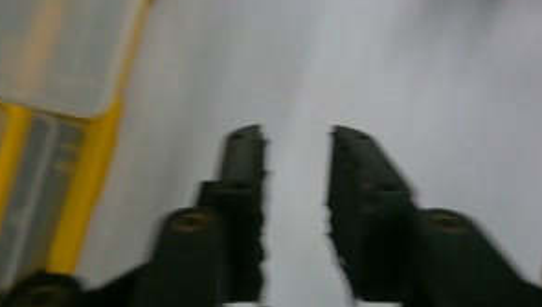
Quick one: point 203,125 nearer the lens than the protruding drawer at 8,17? No.
